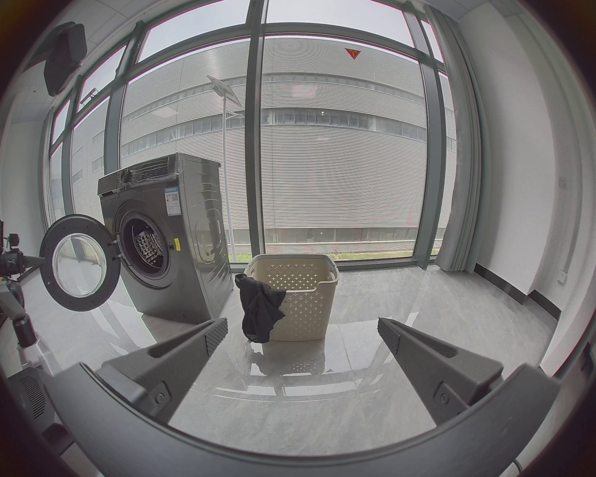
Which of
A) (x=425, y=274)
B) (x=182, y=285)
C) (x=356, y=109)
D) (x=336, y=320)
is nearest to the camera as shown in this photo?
(x=182, y=285)

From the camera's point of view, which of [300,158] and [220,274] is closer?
[220,274]

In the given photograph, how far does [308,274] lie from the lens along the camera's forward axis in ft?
2.698

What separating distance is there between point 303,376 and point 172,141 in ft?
5.637

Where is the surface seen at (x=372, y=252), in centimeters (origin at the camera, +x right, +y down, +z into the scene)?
(65.8, 12.1, 135.4)

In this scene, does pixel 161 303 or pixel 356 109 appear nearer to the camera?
pixel 161 303

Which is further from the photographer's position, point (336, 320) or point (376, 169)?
point (376, 169)

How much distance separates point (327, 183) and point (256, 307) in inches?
37.45

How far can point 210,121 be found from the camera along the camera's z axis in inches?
36.81

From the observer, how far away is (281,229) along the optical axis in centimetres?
123.9

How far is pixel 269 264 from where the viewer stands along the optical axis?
0.809 meters

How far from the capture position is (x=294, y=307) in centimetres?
60.7

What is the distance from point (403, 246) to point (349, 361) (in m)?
1.188

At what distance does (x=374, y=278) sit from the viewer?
118.6 centimetres

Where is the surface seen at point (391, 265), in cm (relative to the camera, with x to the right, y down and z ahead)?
(84.6, 24.5, 132.9)

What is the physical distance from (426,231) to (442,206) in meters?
0.273

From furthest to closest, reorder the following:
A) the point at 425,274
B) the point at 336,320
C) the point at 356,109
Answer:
1. the point at 425,274
2. the point at 356,109
3. the point at 336,320

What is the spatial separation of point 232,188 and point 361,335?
48.30 inches

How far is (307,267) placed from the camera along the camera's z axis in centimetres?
81.3

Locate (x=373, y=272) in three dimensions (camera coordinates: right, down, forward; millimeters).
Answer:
(631, 290, 1267)

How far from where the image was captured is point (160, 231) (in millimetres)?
556

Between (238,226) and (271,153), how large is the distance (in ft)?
1.927

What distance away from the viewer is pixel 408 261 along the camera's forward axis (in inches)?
52.72
